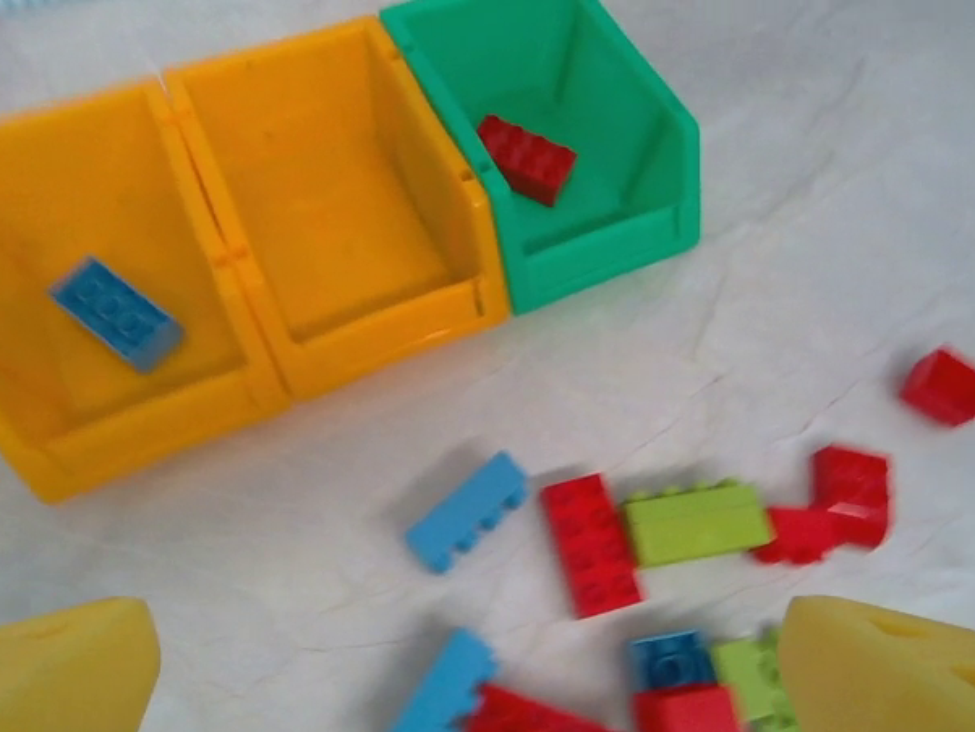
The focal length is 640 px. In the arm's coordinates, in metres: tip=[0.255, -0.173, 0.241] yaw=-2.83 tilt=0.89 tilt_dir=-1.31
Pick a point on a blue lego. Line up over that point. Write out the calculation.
Blue lego: pixel (117, 311)
Going straight down, the gripper lands at: (439, 664)
Error right in the image: about -0.170 m
Error up in the image: about 0.169 m
Image right, in the arm's axes = (cos(yaw), sin(yaw)) = (cos(-2.83), sin(-2.83)) = (-0.952, -0.307)
Image up, in the arm's axes = (-sin(yaw), cos(yaw)) = (0.307, -0.952)
Move = error right * image right + error up * image up = -0.170 * (-0.952, -0.307) + 0.169 * (0.307, -0.952) = (0.214, -0.109) m
Goal = tip + move = (0.255, -0.173) + (0.214, -0.109) = (0.469, -0.282) m
Length of the move = sqrt(0.214^2 + (-0.109)^2) = 0.240 m
Lined up before moving (within 0.02 m)? 0.240 >= 0.02, so no
